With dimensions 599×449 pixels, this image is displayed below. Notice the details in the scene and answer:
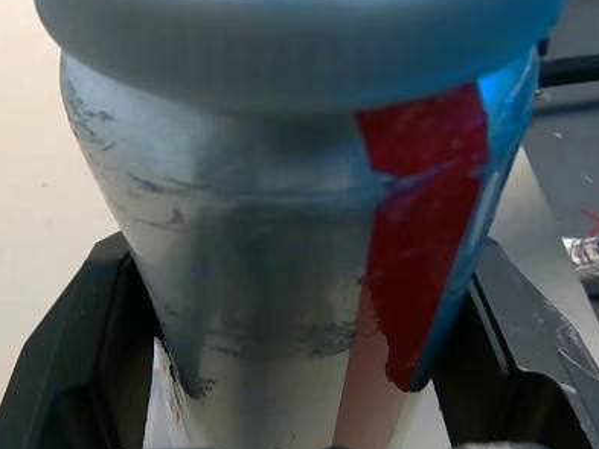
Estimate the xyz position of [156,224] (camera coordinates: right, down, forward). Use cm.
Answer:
(-1.8, 0.0, 7.5)

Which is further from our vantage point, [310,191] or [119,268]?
[119,268]

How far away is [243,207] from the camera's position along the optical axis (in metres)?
0.069

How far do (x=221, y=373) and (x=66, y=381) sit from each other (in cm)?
2.4

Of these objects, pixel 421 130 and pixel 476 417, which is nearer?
pixel 421 130

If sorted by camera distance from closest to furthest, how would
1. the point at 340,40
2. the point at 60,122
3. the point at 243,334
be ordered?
the point at 340,40 → the point at 243,334 → the point at 60,122

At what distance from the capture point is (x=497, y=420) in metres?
0.094

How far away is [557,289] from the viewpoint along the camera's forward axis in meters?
0.288

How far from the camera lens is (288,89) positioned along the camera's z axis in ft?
0.193

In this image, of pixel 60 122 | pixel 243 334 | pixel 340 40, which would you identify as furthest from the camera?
pixel 60 122

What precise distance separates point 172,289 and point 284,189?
0.028 metres

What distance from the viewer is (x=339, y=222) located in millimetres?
71

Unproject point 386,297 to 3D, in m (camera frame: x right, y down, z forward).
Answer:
(0.011, 0.010, 0.083)

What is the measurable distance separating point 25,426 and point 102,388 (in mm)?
12

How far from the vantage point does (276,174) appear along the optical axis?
0.066 meters

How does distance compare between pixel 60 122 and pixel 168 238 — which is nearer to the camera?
pixel 168 238

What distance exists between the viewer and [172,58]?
58mm

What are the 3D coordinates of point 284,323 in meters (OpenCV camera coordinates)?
(-0.002, 0.014, 0.084)

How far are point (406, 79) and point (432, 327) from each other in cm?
4.7

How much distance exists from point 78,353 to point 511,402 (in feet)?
0.211

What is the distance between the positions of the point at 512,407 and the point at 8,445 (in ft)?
0.233

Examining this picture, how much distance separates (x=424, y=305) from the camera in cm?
8.8

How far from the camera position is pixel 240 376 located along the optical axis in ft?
0.311
